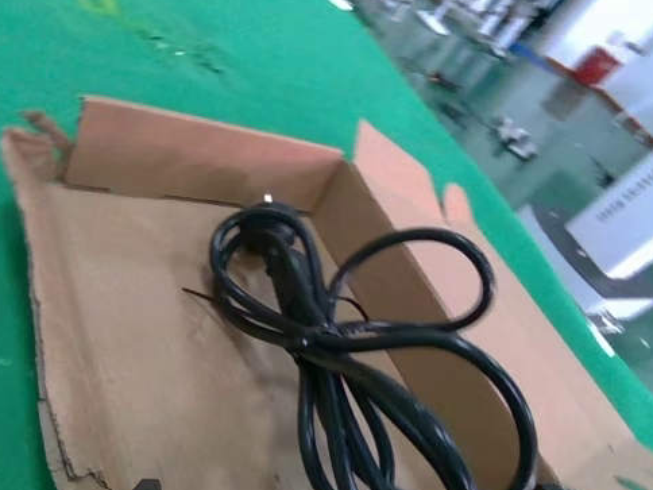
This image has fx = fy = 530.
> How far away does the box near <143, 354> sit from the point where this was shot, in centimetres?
23.7 centimetres
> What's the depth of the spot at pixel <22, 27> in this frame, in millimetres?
354 millimetres
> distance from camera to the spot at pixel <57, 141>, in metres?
0.259 metres
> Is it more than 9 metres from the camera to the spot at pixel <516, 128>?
no
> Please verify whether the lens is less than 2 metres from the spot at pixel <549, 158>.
no
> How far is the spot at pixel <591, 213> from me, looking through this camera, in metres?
2.239 metres
